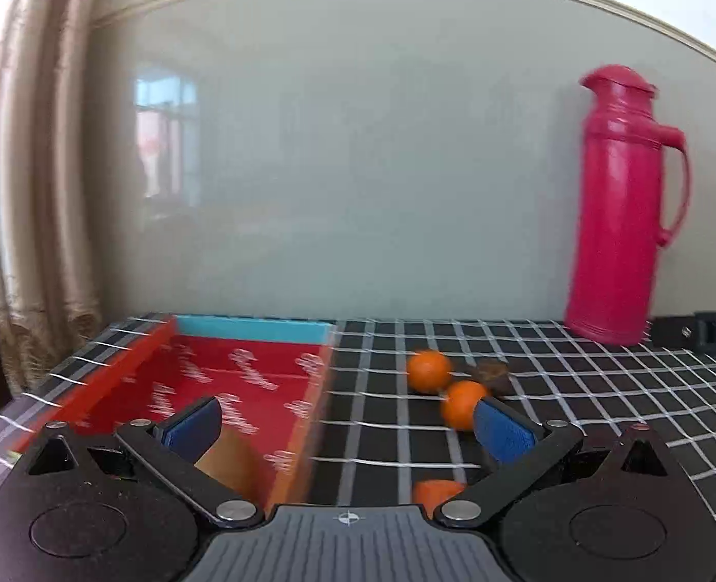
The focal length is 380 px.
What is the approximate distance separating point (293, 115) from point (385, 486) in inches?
19.03

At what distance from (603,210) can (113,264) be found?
77.4cm

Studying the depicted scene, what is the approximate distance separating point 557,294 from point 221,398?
0.501m

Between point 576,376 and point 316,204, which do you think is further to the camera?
point 316,204

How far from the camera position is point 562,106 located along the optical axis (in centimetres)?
47.5

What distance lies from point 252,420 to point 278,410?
0.026m

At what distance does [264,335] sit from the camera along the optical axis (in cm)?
36.5

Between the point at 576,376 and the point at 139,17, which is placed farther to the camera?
the point at 139,17

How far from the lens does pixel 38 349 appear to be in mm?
452

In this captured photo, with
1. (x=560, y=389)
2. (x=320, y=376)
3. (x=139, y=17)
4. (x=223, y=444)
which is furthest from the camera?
(x=139, y=17)

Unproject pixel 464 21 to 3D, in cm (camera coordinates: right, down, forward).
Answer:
(15.9, -40.1, 45.2)

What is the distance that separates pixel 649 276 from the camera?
1.382 ft

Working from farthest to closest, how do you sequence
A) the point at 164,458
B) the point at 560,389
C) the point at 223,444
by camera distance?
1. the point at 560,389
2. the point at 223,444
3. the point at 164,458

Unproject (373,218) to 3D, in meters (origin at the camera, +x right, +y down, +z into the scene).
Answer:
(0.022, -0.103, 0.539)

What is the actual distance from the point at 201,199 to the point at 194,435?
1.681ft

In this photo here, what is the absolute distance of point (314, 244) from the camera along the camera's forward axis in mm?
552

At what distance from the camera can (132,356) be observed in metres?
0.289

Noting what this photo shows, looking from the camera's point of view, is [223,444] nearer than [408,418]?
Yes

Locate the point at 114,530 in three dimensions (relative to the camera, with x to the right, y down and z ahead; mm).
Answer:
(-40, 39, 45)

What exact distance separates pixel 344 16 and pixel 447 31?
0.151 metres

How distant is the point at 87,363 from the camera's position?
14.52 inches

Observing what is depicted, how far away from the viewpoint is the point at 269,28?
1.542 ft

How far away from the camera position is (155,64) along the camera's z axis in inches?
19.17
